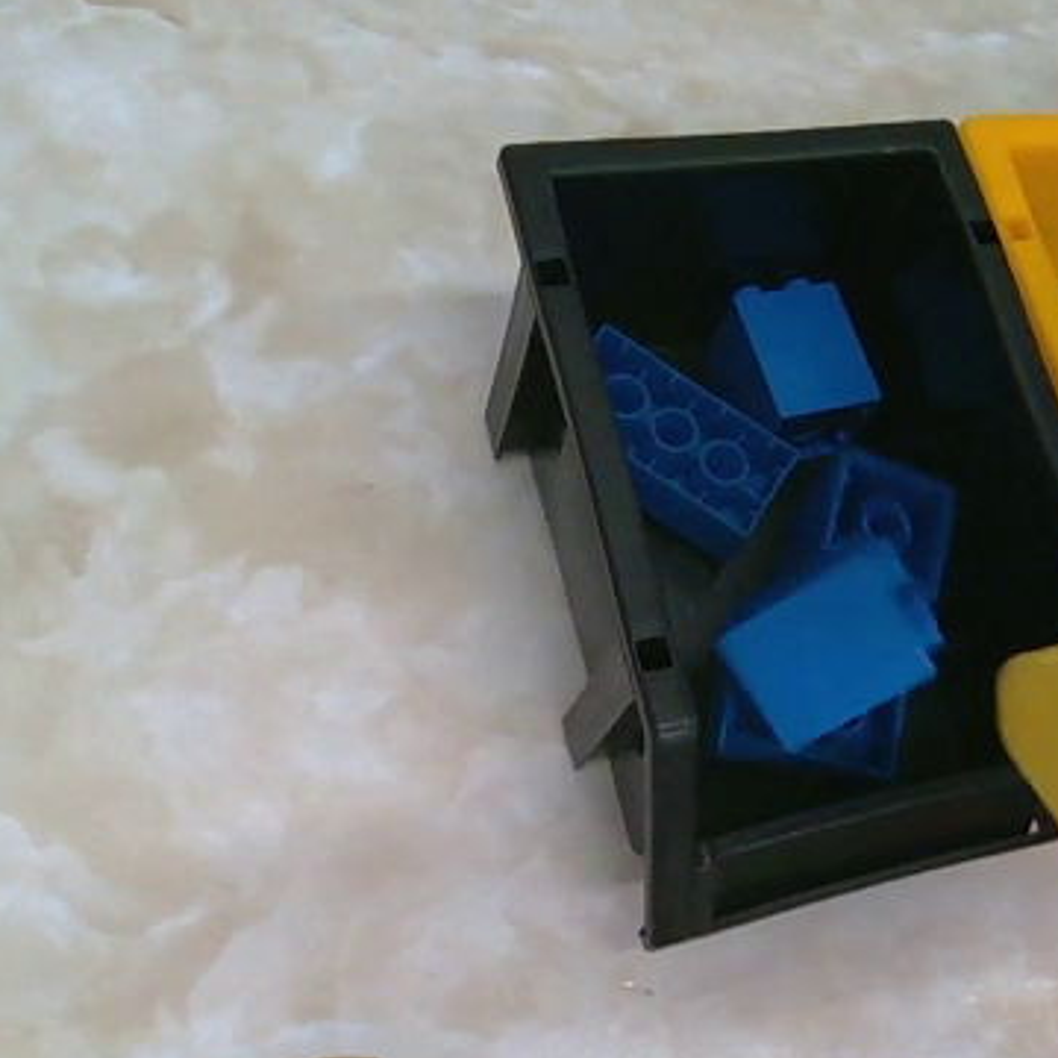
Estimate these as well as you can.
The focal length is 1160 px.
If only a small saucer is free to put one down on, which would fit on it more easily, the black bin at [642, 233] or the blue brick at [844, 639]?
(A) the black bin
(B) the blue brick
(B) the blue brick
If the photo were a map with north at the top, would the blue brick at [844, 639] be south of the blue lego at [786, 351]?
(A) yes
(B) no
(A) yes
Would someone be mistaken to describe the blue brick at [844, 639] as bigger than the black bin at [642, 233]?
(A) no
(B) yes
(B) yes
